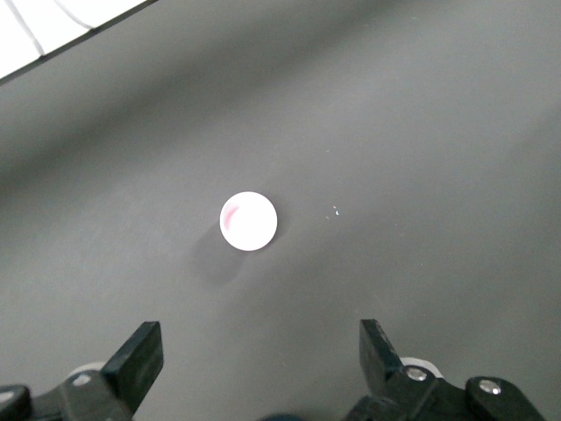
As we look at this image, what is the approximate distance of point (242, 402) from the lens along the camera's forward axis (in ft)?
1.662

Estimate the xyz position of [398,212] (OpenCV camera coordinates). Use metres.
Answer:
(0.202, -0.003, 0.597)

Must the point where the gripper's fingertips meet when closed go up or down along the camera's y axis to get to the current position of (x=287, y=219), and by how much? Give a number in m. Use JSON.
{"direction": "up", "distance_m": 0.053}

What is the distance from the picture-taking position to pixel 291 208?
54.9 cm

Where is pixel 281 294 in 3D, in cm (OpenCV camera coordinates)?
(-0.2, 12.6, 53.5)

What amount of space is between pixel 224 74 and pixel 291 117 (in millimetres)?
125

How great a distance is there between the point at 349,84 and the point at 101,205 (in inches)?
17.51

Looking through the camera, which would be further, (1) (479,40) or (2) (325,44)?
(1) (479,40)

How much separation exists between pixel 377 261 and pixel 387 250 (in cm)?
2.8

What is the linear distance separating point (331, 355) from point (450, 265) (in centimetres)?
27.3

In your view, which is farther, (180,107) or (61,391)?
(180,107)

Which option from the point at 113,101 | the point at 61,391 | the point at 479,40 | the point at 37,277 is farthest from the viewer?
the point at 479,40

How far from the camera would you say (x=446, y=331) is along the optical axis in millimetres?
602

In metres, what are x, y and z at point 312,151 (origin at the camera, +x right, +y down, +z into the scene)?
(0.048, -0.104, 0.565)

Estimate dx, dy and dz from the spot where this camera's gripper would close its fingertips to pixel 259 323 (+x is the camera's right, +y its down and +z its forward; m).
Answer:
(-0.026, 0.106, 0.358)

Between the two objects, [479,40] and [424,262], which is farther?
[479,40]

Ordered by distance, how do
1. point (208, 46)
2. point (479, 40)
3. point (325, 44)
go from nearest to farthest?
point (208, 46) < point (325, 44) < point (479, 40)

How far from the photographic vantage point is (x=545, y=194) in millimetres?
682

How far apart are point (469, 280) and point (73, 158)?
0.686 meters

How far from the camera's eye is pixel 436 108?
2.076ft

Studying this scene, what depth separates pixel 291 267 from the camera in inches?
21.34

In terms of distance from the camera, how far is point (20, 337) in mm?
444

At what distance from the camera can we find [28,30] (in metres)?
0.467

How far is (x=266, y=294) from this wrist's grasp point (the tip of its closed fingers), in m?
0.370

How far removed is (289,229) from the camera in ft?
1.793

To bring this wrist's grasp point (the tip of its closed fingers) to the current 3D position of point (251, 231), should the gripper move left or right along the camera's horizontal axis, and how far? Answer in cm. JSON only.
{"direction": "left", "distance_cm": 3.3}

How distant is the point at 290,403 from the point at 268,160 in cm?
38.3
